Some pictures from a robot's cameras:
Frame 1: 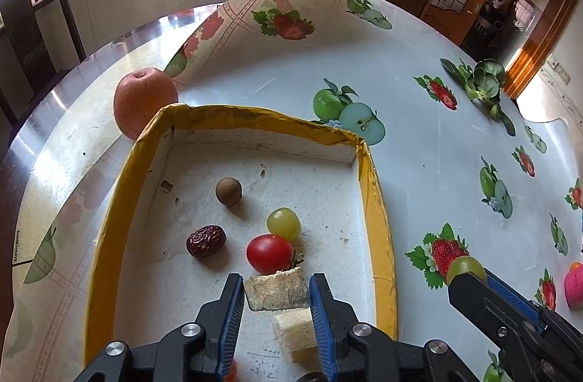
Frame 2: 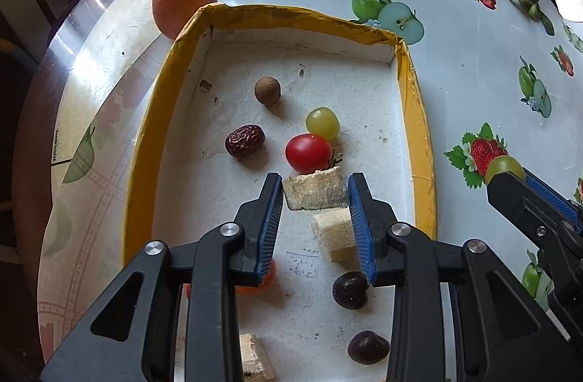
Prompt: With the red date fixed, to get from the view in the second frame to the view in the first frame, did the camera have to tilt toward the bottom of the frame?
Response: No.

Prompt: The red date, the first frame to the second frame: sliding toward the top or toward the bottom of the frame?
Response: Toward the top.

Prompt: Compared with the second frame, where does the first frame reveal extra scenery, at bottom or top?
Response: Top.

